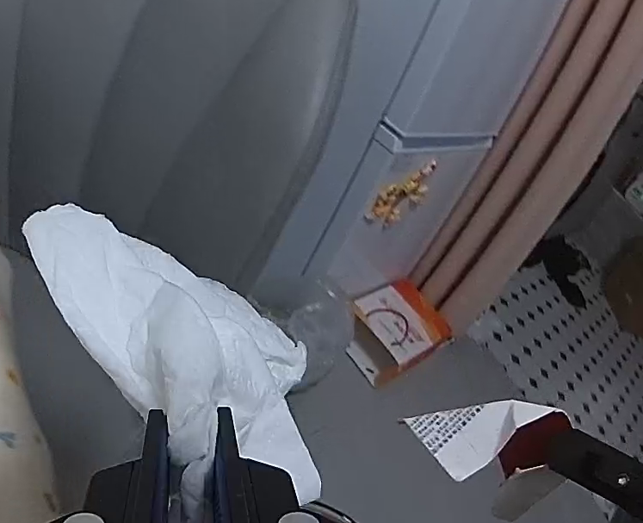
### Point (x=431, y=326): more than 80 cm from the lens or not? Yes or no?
Yes.

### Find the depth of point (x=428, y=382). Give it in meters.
The camera is 1.375 m from point (x=428, y=382).

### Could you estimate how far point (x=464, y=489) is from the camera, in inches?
Close to 45.9 in.

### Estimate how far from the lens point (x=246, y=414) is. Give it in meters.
The depth is 0.128 m.

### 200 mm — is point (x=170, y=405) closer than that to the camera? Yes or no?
Yes.

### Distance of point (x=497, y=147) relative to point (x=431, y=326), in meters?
Roughly 0.485 m.

